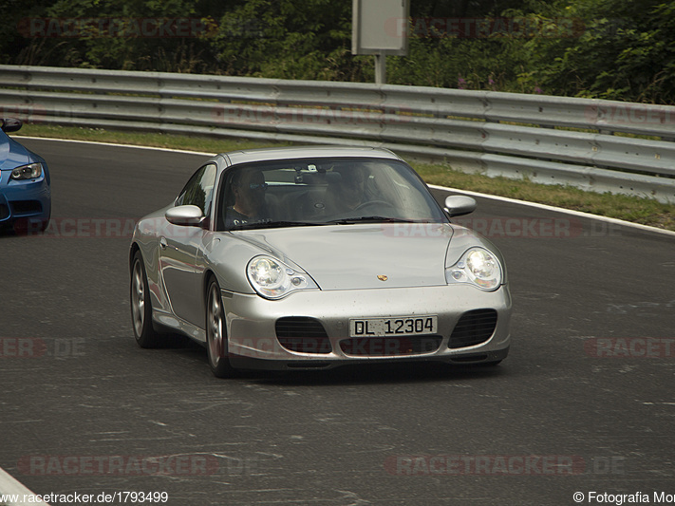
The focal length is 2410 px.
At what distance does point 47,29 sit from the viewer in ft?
207

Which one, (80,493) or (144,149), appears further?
(144,149)

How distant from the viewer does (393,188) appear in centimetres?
1541

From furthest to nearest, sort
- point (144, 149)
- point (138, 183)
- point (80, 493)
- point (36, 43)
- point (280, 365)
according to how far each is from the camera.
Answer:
point (36, 43) → point (144, 149) → point (138, 183) → point (280, 365) → point (80, 493)

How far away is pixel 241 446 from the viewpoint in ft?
35.4

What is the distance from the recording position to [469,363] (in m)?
13.6

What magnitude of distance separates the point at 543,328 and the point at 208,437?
18.9 ft

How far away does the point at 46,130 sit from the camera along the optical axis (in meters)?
47.5

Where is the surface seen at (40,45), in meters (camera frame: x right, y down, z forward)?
(-7.58, -5.31, 61.55)

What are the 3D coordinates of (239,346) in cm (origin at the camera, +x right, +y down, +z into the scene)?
(-54, 52, 1322)

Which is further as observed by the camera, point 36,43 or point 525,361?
point 36,43

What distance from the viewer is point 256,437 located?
1112cm

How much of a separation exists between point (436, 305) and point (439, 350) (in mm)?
272

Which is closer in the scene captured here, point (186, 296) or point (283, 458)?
point (283, 458)

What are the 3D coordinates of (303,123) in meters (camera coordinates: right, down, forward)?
(-0.56, -2.10, 39.28)

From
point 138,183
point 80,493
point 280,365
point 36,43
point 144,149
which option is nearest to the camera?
point 80,493

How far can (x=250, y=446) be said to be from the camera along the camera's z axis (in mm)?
10796

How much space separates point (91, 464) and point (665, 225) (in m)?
15.7

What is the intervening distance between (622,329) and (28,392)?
15.6ft

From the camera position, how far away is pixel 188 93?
43464mm

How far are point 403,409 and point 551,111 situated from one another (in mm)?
19037

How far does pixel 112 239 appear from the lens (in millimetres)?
24949

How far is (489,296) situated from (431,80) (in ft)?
133
